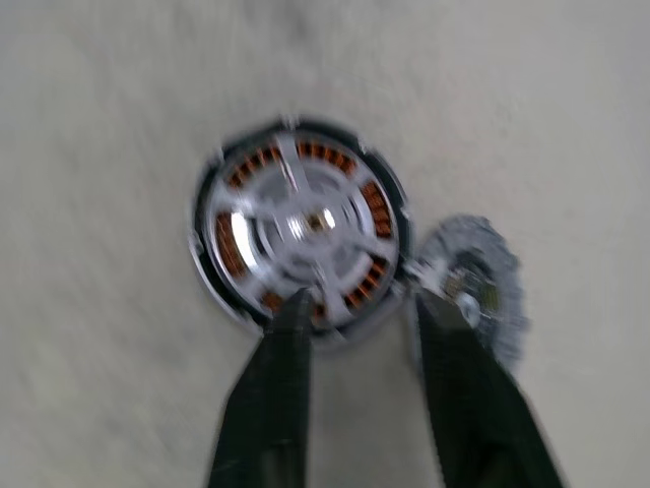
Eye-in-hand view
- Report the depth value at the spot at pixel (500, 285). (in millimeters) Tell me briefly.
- The spot at pixel (500, 285) has a depth from the camera of 190 millimeters.
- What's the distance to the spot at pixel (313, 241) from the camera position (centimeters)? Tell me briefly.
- Relative to the camera, the spot at pixel (313, 241) sits at a depth of 15.3 centimeters.
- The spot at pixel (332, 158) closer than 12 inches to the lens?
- Yes
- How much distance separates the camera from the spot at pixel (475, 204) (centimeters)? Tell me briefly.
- Relative to the camera, the spot at pixel (475, 204) sits at a depth of 21.4 centimeters.
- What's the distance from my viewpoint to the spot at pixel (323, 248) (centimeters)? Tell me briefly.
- The distance from the camera to the spot at pixel (323, 248) is 15.3 centimeters.
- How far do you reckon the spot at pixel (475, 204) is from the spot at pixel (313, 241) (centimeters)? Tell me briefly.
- The distance from the spot at pixel (475, 204) to the spot at pixel (313, 241) is 10.6 centimeters.
